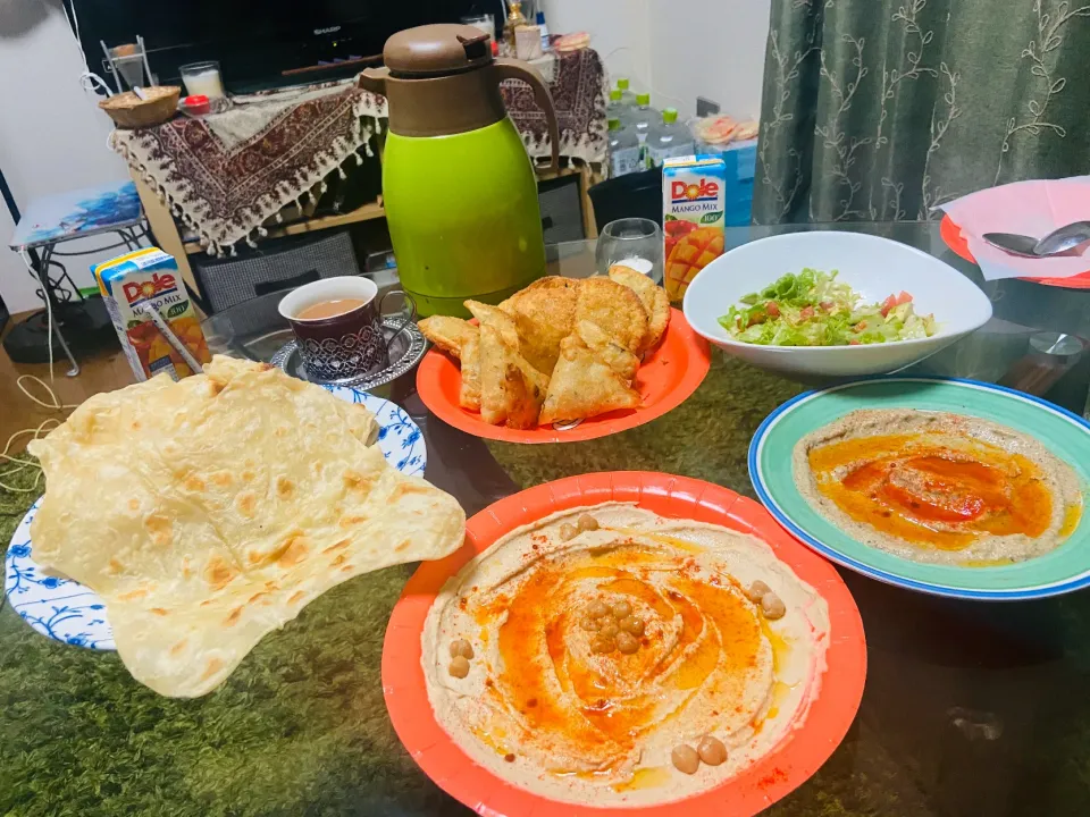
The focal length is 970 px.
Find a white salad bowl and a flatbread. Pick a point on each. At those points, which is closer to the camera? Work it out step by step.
White salad bowl: at (856, 271), depth ~ 82.9 cm
Flatbread: at (225, 513), depth ~ 59.9 cm
Comparison: 59.9 < 82.9
Closer: flatbread
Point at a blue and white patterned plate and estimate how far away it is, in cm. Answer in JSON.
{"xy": [89, 611], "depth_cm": 53.9}
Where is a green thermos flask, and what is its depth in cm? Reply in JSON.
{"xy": [459, 169], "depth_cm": 76.0}
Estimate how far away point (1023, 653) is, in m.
0.53
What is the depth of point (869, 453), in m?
0.65
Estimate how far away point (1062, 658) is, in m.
0.53
